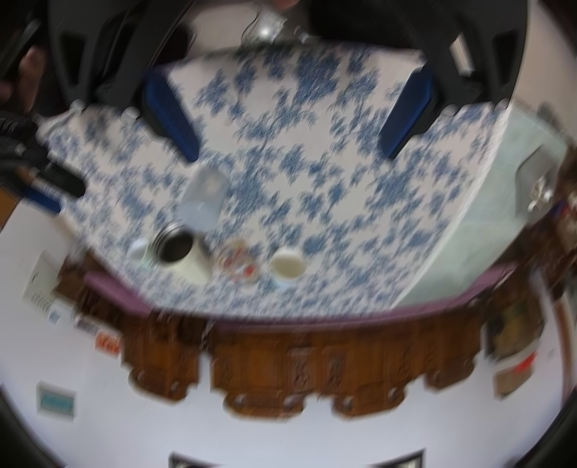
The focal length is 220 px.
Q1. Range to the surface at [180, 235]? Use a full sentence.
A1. The range from the camera to the surface at [180, 235] is 15.4 inches.

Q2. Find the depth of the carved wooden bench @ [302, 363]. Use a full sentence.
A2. Along the camera's viewing axis, the carved wooden bench @ [302, 363] is 48.1 inches out.

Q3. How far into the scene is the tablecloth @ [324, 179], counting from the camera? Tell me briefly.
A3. The camera is separated from the tablecloth @ [324, 179] by 12.4 inches.

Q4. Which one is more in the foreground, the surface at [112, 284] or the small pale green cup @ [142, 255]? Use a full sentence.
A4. Of the surface at [112, 284] and the small pale green cup @ [142, 255], nearest the camera position is the small pale green cup @ [142, 255].

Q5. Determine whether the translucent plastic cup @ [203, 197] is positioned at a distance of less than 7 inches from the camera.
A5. no

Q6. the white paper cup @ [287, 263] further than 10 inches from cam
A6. yes

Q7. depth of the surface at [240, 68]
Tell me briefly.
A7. The depth of the surface at [240, 68] is 7.7 inches.

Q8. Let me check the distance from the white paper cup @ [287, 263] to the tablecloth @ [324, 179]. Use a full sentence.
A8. distance from the white paper cup @ [287, 263] to the tablecloth @ [324, 179] is roughly 7.4 inches

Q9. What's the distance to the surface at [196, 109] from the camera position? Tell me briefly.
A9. The depth of the surface at [196, 109] is 9.1 inches.

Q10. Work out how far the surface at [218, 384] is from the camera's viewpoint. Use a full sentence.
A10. The range from the camera to the surface at [218, 384] is 45.0 inches.

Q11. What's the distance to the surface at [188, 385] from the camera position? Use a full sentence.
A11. From where the picture was taken, the surface at [188, 385] is about 44.5 inches away.

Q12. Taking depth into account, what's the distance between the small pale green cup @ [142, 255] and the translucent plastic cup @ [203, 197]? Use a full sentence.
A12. The small pale green cup @ [142, 255] and the translucent plastic cup @ [203, 197] are 11.4 inches apart.

